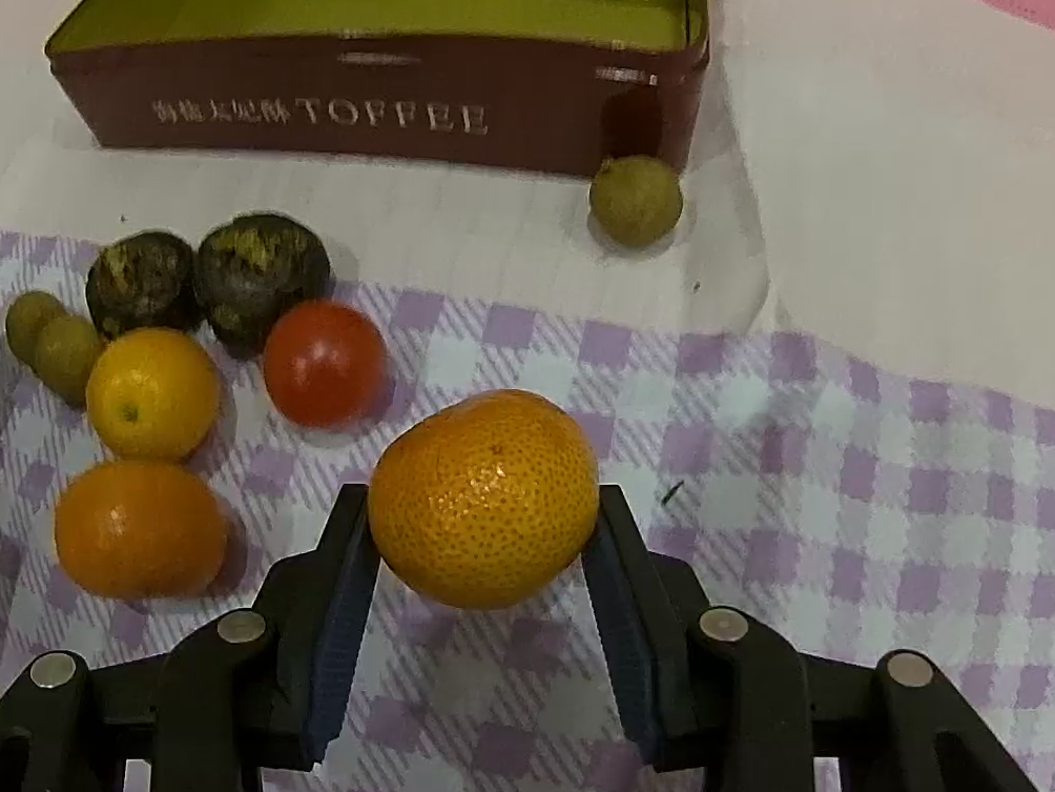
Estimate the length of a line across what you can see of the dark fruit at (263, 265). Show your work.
Actual span ~ 3.7 cm
Edge pixels: (205, 317), (307, 227)
Span in pixels = sqrt((307 - 205)**2 + (317 - 227)**2) = 136 px
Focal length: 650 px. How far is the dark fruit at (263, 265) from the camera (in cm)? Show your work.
Distance = focal length * actual span / span in pixels = 650 * 3.7 / 136 = 17.7 cm
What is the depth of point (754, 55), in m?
0.216
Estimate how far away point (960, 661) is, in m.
0.119
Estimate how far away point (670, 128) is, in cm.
17.2
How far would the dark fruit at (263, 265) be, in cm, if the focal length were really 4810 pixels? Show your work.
Distance = focal length * actual span / span in pixels = 4810 * 3.7 / 136 = 130.9 cm
